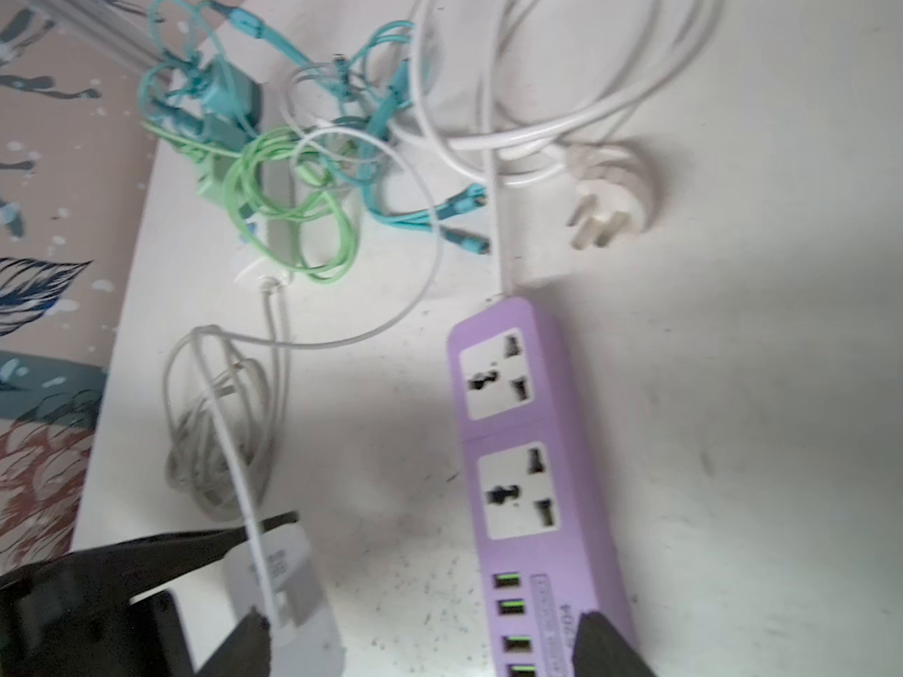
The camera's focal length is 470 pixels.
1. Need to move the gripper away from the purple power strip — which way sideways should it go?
Left.
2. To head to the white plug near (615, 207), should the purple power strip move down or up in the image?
Up.
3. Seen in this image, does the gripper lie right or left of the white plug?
Left.
